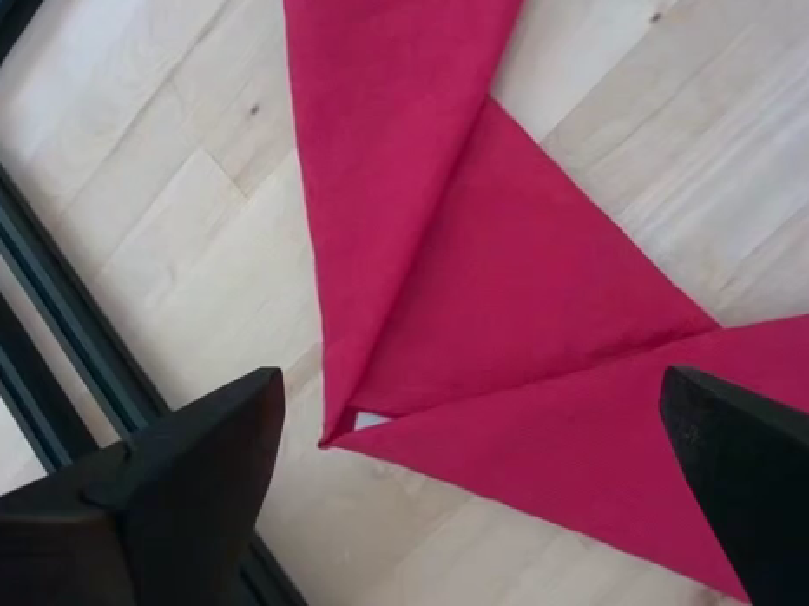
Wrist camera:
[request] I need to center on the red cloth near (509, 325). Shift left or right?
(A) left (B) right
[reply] (B)
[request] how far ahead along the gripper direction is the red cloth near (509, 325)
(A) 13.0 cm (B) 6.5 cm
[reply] (A)
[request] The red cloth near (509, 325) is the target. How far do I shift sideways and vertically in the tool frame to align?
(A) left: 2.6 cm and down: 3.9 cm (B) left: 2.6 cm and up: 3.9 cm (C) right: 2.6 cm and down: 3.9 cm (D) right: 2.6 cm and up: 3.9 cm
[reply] (C)
